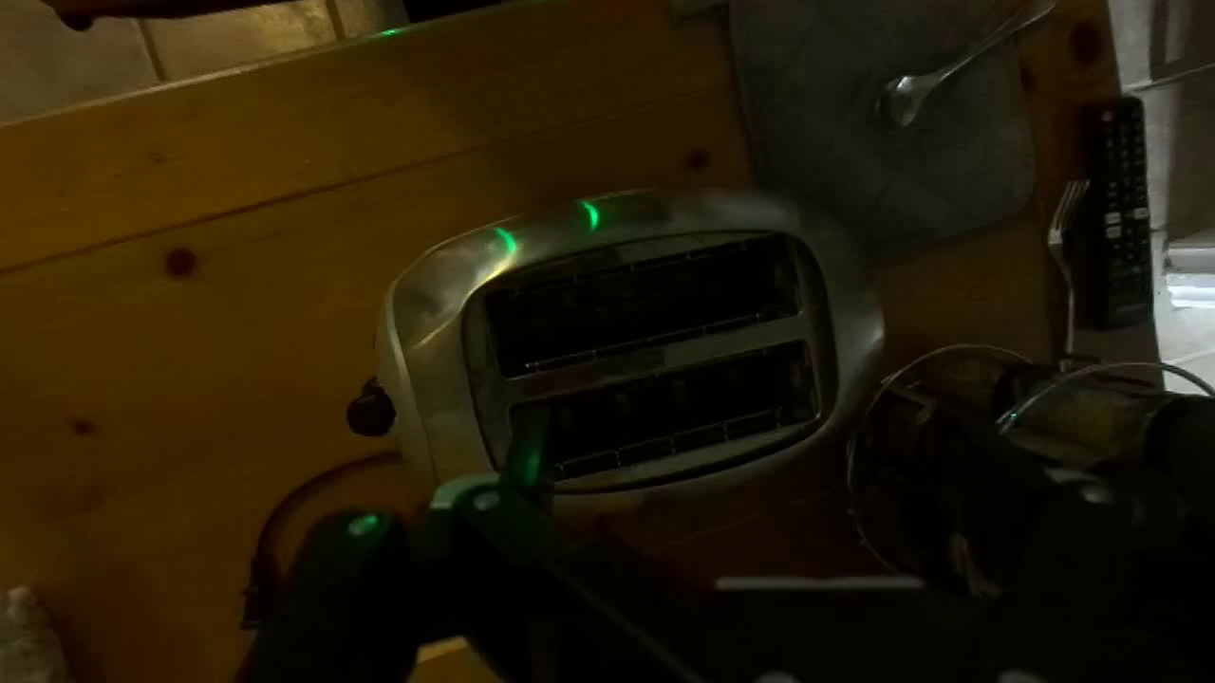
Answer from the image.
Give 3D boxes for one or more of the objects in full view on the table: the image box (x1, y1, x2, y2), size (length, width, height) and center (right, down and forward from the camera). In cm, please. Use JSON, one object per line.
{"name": "black remote control", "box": [1069, 97, 1153, 329], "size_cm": [16.5, 5.3, 2.0], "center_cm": [37.3, -9.3, 52.1]}

